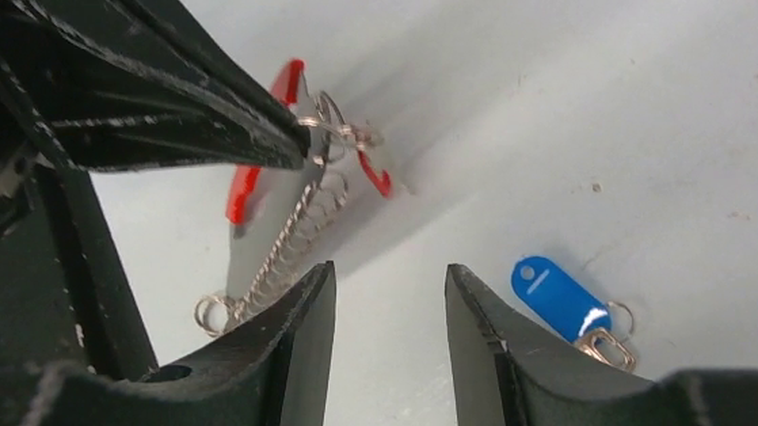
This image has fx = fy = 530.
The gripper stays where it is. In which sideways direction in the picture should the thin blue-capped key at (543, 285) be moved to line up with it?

Left.

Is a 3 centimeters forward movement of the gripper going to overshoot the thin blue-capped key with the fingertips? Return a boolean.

False

